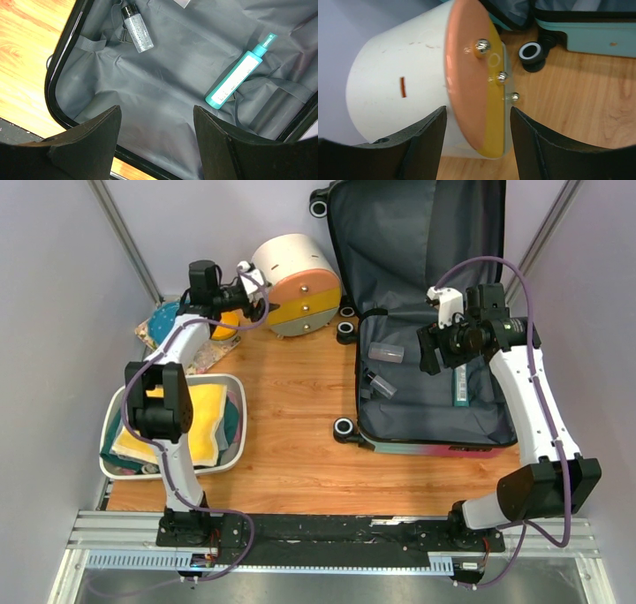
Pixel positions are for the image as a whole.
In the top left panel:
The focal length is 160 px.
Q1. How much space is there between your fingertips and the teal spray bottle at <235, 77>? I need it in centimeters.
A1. 23.9 centimetres.

